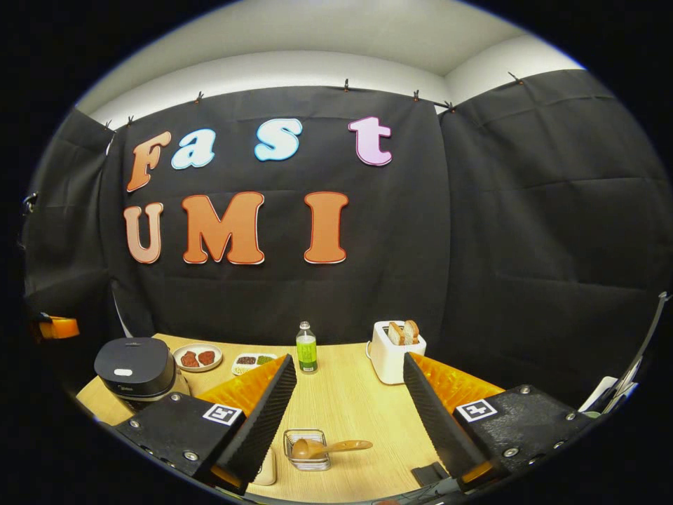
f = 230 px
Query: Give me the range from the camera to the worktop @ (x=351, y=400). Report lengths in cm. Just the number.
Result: 47.5
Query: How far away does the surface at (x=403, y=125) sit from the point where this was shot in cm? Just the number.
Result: 88.2
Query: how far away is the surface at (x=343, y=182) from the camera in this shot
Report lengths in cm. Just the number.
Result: 86.4
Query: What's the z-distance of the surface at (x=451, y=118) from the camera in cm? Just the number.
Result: 86.5
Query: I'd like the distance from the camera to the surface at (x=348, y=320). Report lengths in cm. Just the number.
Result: 90.8
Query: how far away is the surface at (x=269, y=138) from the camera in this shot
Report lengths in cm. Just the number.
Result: 80.8
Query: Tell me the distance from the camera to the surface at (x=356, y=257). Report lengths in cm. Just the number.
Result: 89.3
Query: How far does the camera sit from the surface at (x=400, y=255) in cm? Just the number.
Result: 91.3
